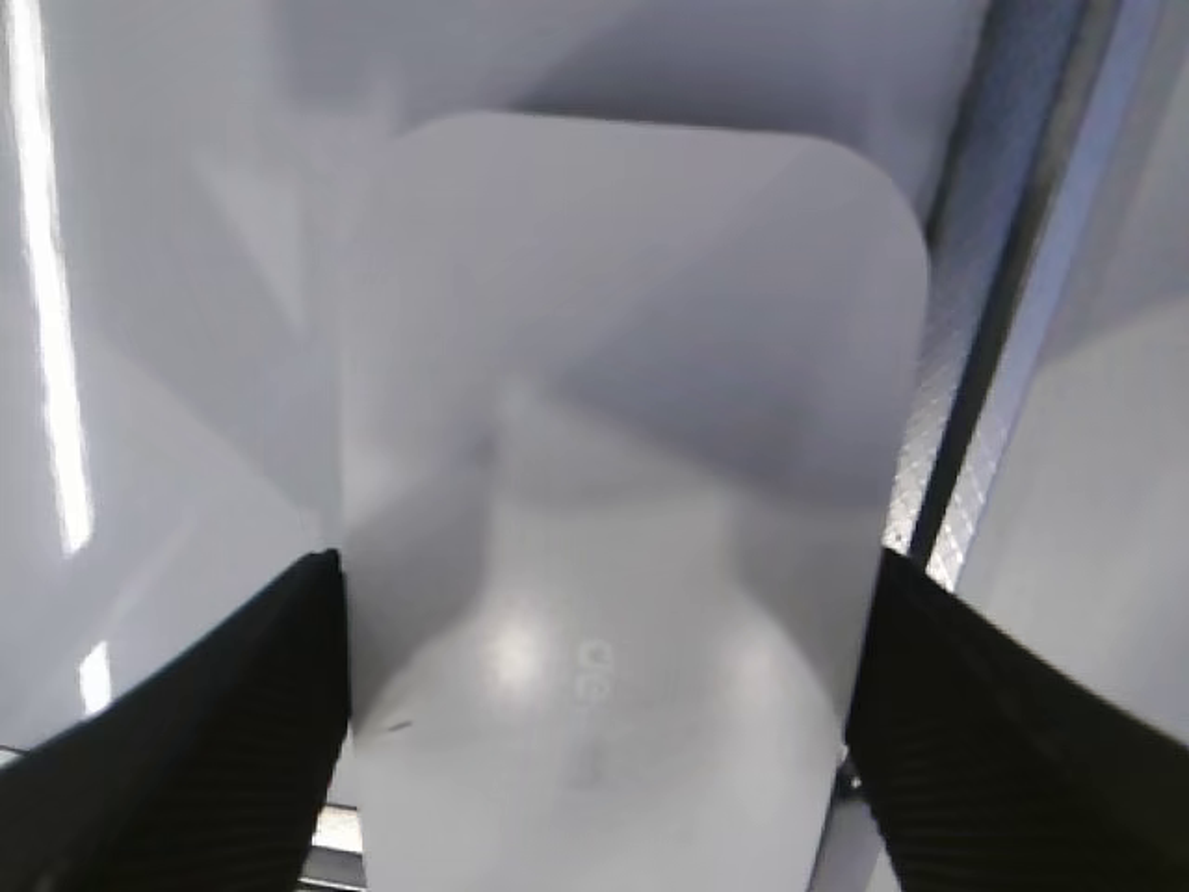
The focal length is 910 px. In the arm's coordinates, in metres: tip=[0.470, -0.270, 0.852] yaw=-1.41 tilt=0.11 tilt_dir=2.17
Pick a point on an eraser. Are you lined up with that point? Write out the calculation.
Eraser: at (630, 465)
Going straight down, the gripper lands at: (589, 603)
Gap right in the picture ≈ 0.005 m
Gap up in the picture ≈ 0.027 m
Picture right, in the arm's axes = (cos(yaw), sin(yaw)) = (cos(-1.41), sin(-1.41)) = (0.160, -0.987)
Picture up, in the arm's axes = (-sin(yaw), cos(yaw)) = (0.987, 0.160)
Move = gap right × picture right + gap up × picture up = 0.005 × (0.160, -0.987) + 0.027 × (0.987, 0.160) = (0.027, -0.001) m
Goal = tip + move = (0.470, -0.270) + (0.027, -0.001) = (0.497, -0.271) m
Distance to move = √(0.027² + (-0.001)²) = 0.027 m
Lined up (within 0.02 m)? 0.027 ≥ 0.02, so no
